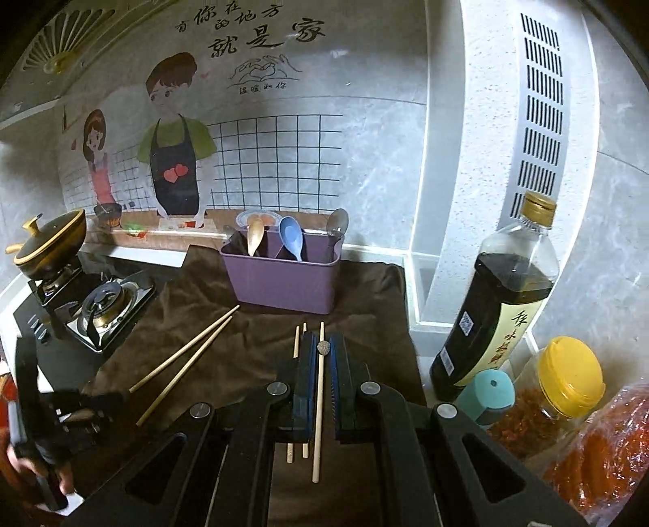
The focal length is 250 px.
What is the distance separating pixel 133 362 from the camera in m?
0.30

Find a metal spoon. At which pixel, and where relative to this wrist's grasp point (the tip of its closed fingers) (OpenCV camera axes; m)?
(337, 225), offset (0.020, -0.115, 0.256)

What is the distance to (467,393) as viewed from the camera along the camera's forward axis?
0.18 metres

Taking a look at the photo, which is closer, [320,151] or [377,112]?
[377,112]

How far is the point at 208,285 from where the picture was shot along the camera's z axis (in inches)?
18.06

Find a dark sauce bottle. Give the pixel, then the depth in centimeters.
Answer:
(499, 308), 18.1 centimeters

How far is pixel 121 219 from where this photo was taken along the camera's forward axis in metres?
0.60

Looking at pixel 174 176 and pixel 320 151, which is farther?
pixel 174 176

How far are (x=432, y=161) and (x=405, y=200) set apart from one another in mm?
108

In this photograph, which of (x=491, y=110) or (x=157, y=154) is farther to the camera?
(x=157, y=154)

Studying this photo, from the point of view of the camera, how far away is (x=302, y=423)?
6.2 centimetres

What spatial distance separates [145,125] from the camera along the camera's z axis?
0.42 meters

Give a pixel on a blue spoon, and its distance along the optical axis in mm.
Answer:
(292, 237), 405 mm

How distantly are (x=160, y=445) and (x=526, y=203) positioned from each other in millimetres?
263

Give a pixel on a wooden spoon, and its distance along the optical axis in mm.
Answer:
[256, 233], 412 mm

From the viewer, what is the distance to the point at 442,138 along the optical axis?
0.26m

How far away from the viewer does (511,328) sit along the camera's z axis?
190mm

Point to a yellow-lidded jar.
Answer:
[564, 381]

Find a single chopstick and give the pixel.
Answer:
[319,401]

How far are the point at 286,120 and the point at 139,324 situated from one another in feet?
1.49

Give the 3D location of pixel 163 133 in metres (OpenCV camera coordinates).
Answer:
(-0.376, -0.333, 0.426)

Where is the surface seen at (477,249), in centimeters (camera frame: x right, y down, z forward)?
(17.8, -3.1, 24.9)

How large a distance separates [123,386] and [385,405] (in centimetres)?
39.4
